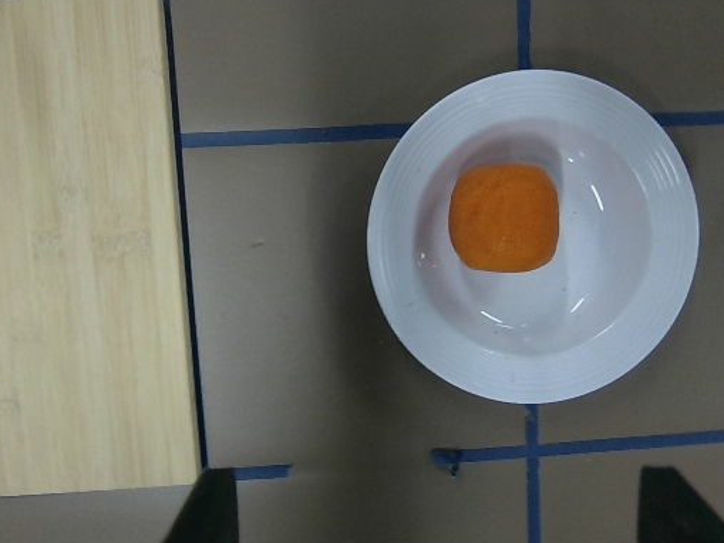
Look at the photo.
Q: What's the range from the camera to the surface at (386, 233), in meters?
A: Approximately 0.430 meters.
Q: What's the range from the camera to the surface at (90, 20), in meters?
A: Approximately 0.420 meters.
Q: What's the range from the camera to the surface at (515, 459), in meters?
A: Approximately 0.495 meters.
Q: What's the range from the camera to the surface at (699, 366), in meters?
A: Approximately 0.489 meters.
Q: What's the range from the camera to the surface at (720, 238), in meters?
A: Approximately 0.473 meters.
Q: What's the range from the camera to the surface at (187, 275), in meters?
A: Approximately 0.457 meters.
